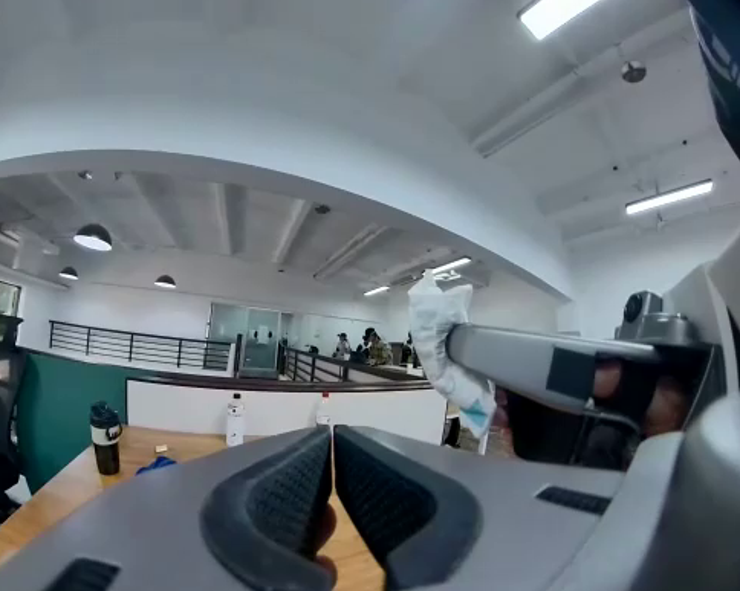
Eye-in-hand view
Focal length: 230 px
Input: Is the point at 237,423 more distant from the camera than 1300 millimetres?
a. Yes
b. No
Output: b.
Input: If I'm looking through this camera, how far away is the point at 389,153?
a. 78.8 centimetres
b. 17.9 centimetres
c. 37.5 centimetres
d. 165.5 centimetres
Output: d.
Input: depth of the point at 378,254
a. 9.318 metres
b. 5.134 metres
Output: b.
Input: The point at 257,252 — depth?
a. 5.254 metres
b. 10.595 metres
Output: a.
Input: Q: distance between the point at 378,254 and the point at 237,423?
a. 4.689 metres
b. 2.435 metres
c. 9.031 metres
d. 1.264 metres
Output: a.
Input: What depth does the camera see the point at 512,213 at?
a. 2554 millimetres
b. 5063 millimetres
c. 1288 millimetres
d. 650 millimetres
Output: a.
